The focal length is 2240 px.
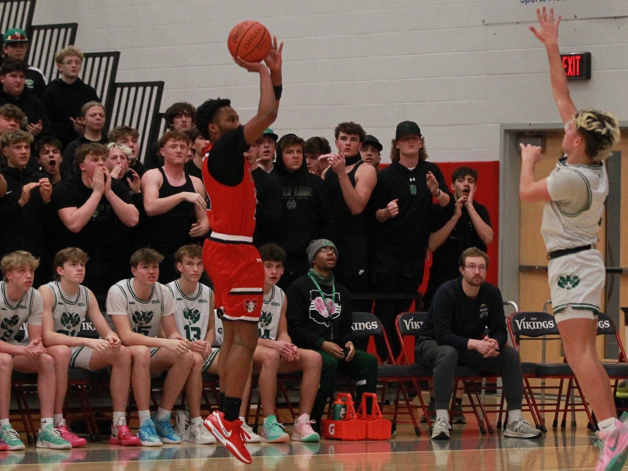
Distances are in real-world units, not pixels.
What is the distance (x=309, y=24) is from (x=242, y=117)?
147 centimetres

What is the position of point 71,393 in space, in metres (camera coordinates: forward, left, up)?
(18.83, 2.04, -1.33)

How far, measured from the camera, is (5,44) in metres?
23.4

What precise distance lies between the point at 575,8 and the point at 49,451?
9403 millimetres

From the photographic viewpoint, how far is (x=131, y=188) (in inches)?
742

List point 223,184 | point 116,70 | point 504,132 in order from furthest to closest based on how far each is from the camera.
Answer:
point 116,70, point 504,132, point 223,184

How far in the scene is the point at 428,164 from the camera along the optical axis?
20.6 m

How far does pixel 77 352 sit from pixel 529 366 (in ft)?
13.4

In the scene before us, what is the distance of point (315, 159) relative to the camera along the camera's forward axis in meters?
21.6

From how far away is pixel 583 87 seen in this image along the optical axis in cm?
2277

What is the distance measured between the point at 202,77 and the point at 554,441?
11.4m

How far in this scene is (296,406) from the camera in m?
20.2

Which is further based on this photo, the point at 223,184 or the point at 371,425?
the point at 371,425

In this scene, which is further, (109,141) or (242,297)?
(109,141)

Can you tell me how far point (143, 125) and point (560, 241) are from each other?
15.8 m

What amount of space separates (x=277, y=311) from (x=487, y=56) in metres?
6.84

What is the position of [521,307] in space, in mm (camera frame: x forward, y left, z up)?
(24190, -2236, -780)

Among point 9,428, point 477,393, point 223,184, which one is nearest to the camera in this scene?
point 223,184

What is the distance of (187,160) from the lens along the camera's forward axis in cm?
2019

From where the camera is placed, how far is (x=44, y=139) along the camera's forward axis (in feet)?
62.1

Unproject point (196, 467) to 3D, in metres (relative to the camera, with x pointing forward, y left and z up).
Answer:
(14.03, 0.74, -1.45)

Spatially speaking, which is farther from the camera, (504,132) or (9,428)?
(504,132)

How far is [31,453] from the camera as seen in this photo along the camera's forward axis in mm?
15361
